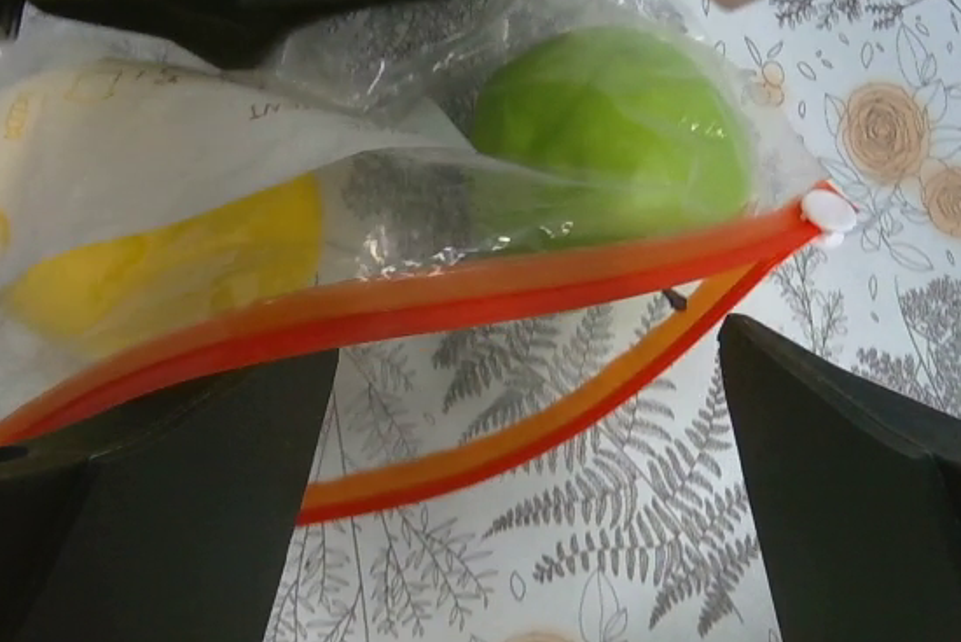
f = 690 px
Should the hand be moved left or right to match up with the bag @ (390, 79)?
left
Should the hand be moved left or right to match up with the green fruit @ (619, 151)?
right
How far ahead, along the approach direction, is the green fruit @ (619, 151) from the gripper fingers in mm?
42 mm
